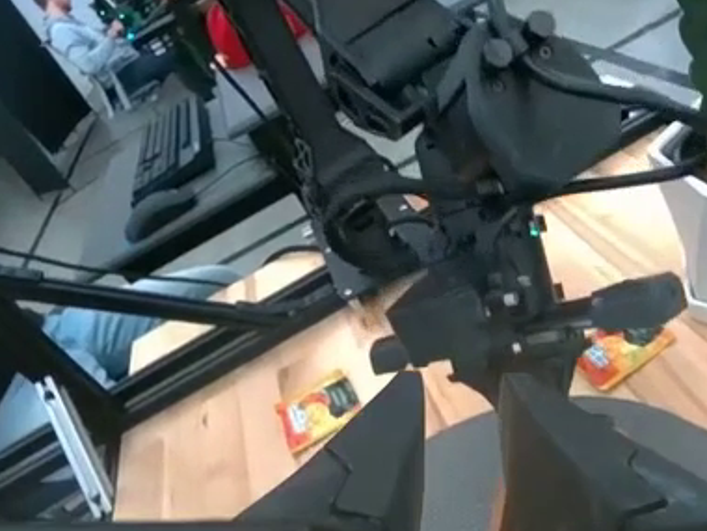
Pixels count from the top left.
please estimate depth for pixel x=575, y=489
2.8 in
Quick one: depth of pixel x=668, y=418?
15.8 in
In this picture, how far from the camera is pixel x=523, y=64?
10.1 in
If I'm looking through this camera, how far away is pixel x=110, y=302?
25.0 in
Which sits in front relative to the camera, pixel x=146, y=379 or pixel x=274, y=256?
pixel x=146, y=379
What's the depth of pixel x=222, y=282 in this frame?
34.8 in
